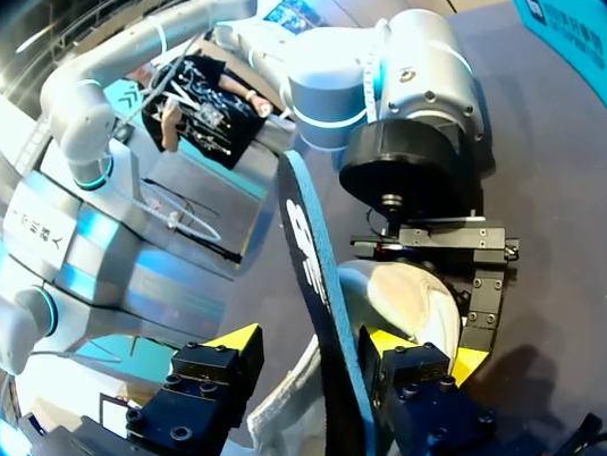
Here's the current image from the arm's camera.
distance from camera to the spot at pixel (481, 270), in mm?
~115 millimeters
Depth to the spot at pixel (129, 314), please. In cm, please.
~54.7 centimeters
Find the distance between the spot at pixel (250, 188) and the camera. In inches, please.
~99.1 inches
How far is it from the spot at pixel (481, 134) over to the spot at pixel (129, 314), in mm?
~856 millimeters
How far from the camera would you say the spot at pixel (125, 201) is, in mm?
~493 millimeters
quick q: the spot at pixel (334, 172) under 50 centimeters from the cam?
yes
